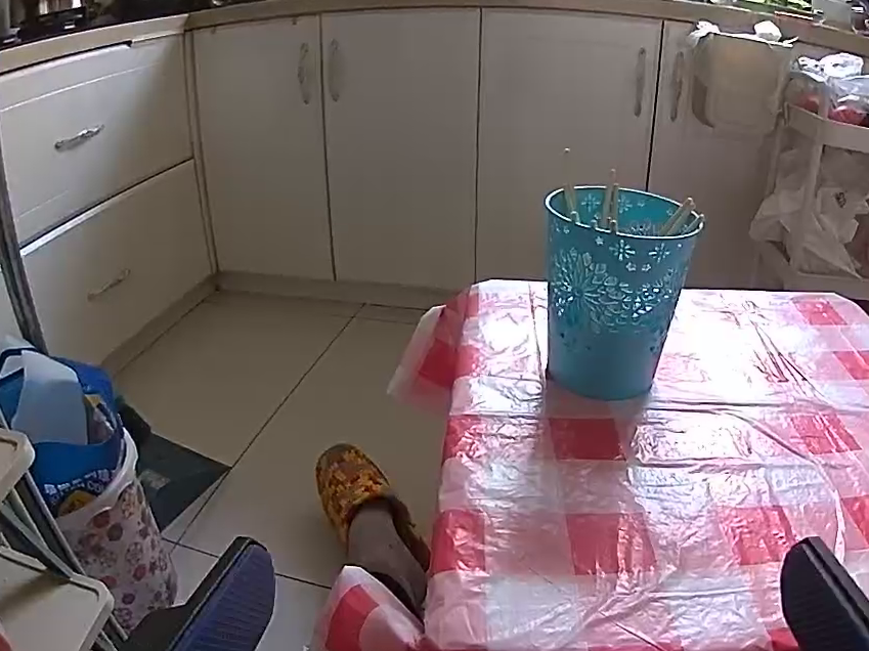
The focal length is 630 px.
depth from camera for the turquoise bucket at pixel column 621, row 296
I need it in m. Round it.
Estimated at 0.50 m.
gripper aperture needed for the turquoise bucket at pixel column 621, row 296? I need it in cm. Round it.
Roughly 11 cm.
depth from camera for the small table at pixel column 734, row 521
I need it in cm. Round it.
43 cm.
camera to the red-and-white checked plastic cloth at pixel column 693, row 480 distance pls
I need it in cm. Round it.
About 47 cm.
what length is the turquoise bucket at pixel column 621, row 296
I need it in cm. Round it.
That's around 20 cm.
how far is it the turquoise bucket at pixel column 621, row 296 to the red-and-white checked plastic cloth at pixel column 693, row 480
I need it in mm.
Estimated: 156 mm.
